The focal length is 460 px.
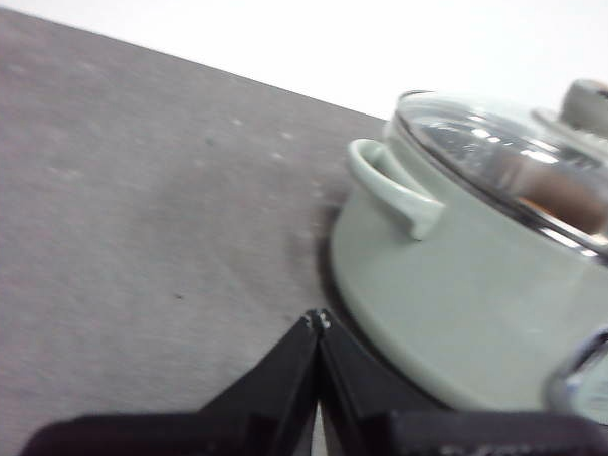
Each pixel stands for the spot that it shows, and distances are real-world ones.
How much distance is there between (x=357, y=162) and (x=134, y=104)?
1.176ft

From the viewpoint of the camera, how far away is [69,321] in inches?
10.02

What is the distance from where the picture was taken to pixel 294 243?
38.7 centimetres

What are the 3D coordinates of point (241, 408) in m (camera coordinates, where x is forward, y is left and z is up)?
(0.080, 0.011, -0.031)

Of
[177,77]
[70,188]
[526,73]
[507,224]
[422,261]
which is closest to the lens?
[507,224]

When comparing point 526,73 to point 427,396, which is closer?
point 427,396

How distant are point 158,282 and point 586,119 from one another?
0.929 feet

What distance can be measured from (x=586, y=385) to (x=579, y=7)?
72.2cm

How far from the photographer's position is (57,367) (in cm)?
23.0

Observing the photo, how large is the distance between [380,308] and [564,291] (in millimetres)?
102

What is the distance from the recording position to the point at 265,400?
8.2 centimetres

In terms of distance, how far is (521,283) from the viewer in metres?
0.220

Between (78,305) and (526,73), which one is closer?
(78,305)

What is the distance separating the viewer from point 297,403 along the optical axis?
0.092 metres

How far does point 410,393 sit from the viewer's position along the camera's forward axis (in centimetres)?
8.4

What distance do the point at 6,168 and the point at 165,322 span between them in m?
0.188

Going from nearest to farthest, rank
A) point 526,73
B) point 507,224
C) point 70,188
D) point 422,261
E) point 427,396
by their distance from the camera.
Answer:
point 507,224, point 422,261, point 427,396, point 70,188, point 526,73

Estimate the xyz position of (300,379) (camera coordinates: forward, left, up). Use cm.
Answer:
(9.5, 0.1, -3.2)

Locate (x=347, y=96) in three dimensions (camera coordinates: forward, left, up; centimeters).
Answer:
(78.2, -7.4, 22.5)

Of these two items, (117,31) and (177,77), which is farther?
(117,31)

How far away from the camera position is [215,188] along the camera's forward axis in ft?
1.383

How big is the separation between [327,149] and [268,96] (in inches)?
6.63

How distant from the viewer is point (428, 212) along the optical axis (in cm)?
23.9
